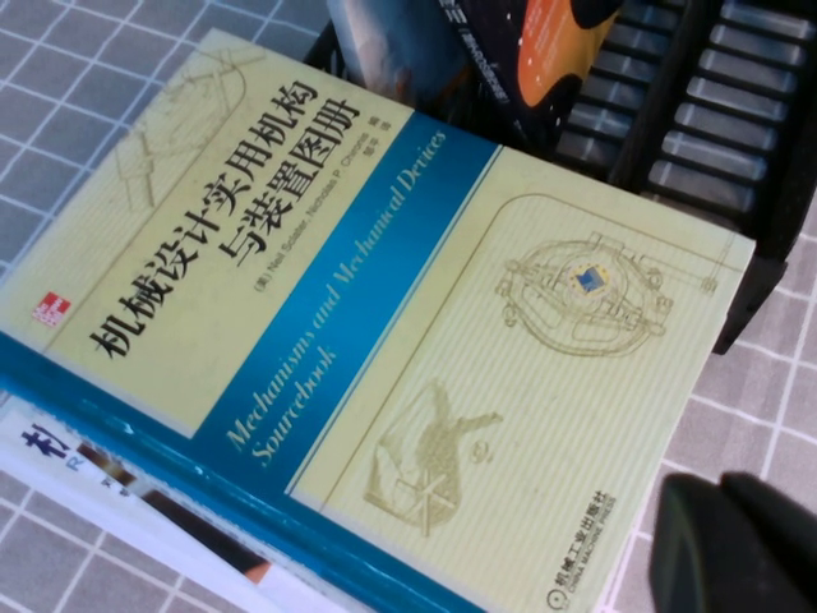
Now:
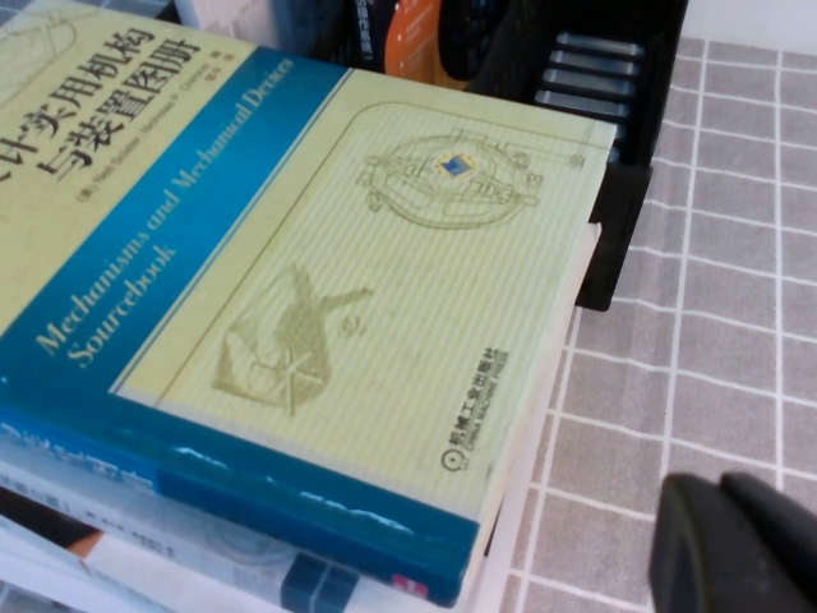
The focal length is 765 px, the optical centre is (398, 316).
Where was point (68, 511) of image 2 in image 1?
[245, 544]
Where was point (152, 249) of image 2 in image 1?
[317, 350]
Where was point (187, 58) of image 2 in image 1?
[347, 124]
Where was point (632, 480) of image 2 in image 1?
hidden
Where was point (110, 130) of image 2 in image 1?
[280, 210]
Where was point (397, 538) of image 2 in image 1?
out of view
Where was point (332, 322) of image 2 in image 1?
[465, 446]
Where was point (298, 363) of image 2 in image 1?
[434, 484]
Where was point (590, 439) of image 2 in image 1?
hidden
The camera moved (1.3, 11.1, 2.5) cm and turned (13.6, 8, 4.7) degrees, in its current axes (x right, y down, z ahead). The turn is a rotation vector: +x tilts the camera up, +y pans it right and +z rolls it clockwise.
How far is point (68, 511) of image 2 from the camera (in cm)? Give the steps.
Same point in image 1: (245, 544)
Lens distortion: small
Without the rotation = (245, 544) rotated by (-13.6, -8, -4.7) degrees = (136, 795)
Shift in y = 795 − 511 = 284 px
Pixels from centre = 795 − 316 = 479 px
Depth = (focal length × move down − pixels from centre × move ahead) ÷ shift = (765 × 11.1 − 479 × 2.5) ÷ 284 = (8491.5 − 1197.5) ÷ 284 = 7294 ÷ 284 = 25.7 cm
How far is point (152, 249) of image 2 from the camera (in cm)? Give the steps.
Same point in image 1: (317, 350)
Lens distortion: small
Without the rotation = (317, 350) rotated by (-13.6, -8, -4.7) degrees = (212, 553)
Shift in y = 553 − 249 = 304 px
Pixels from centre = 553 − 316 = 237 px
Depth = (focal length × move down − pixels from centre × move ahead) ÷ shift = (765 × 11.1 − 237 × 2.5) ÷ 304 = (8491.5 − 592.5) ÷ 304 = 7899 ÷ 304 = 26.0 cm
